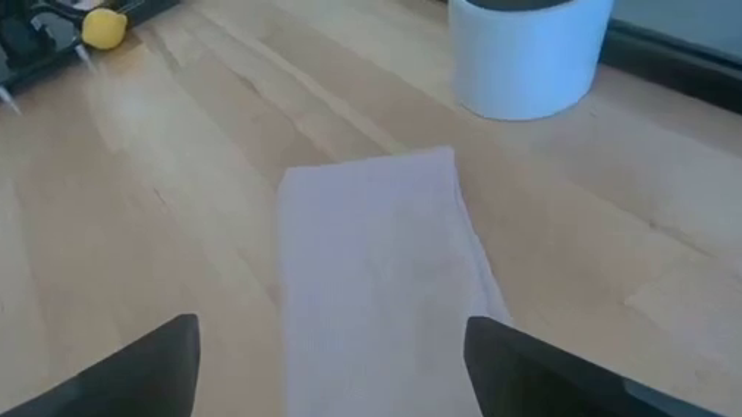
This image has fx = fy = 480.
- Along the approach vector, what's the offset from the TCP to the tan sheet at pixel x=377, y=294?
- Looks like 14.2 cm.
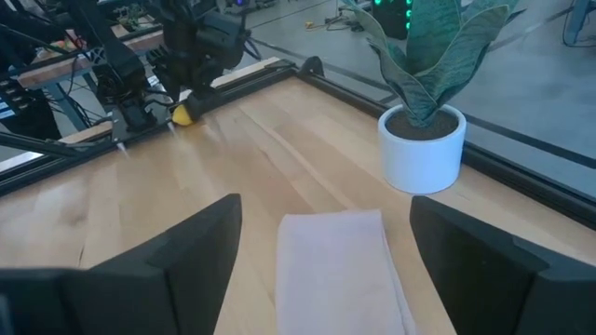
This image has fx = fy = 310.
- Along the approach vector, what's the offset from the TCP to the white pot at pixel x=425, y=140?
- Looks like 22.4 cm.
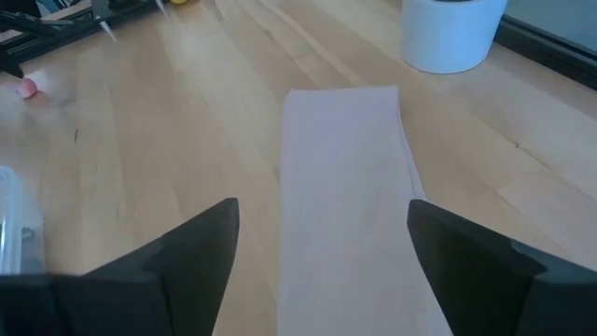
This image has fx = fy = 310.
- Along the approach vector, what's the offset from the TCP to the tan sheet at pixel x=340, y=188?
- Looks like 13.5 cm.
